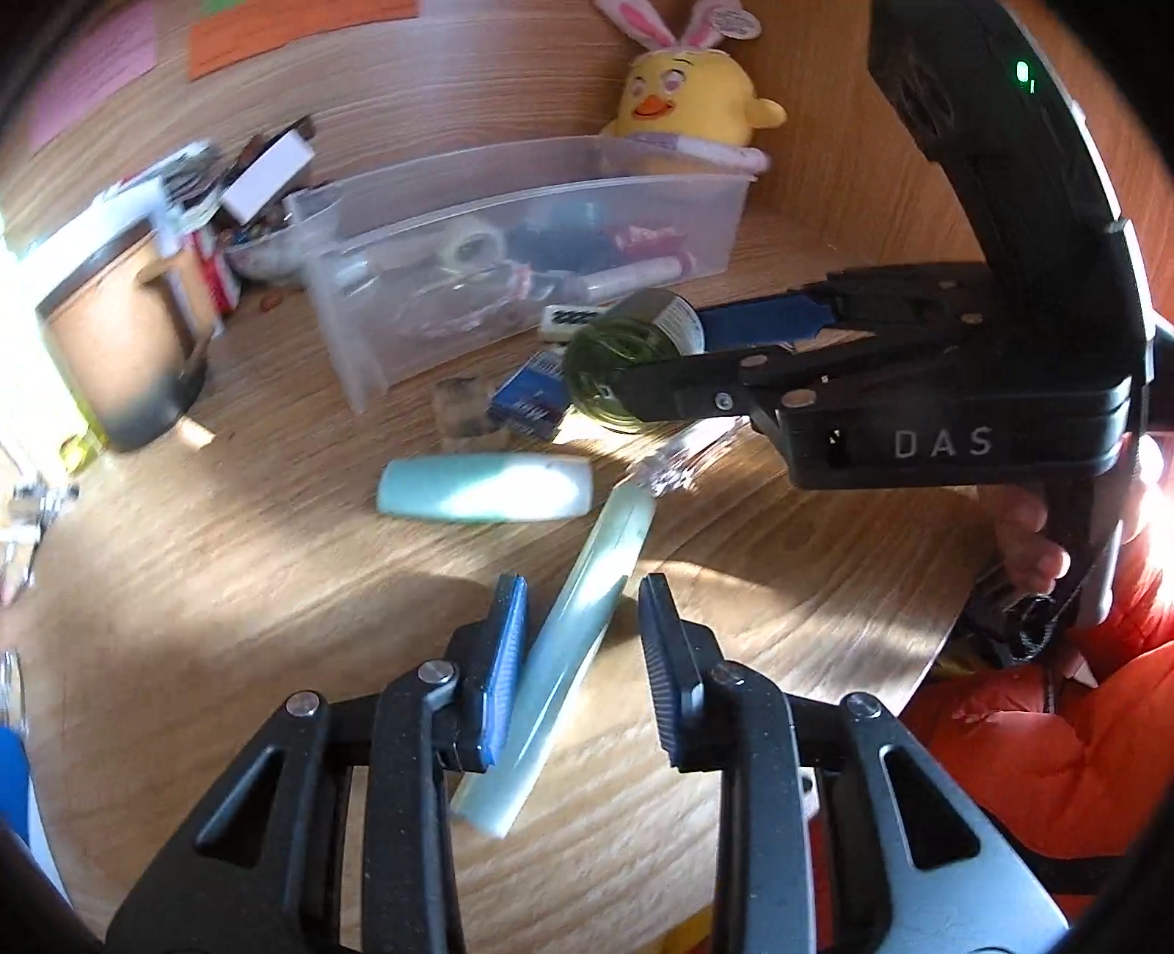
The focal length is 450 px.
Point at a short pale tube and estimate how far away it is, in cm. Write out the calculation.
Position in the image: (483, 487)
Edge pixels: (485, 453), (485, 523)
Apparent span = 523 − 453 = 70 px
True span ≈ 2.3 cm
Distance from the camera = focal length × true span ÷ apparent span = 450 × 2.3 ÷ 70 = 14.8 cm
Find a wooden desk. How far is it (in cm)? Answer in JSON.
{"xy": [219, 557], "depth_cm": 12.9}
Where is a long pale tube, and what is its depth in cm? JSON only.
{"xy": [566, 646], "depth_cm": 10.5}
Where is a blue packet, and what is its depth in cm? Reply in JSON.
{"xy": [527, 394], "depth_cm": 16.4}
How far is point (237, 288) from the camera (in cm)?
25.2
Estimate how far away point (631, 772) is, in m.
0.097
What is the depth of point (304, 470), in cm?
15.9
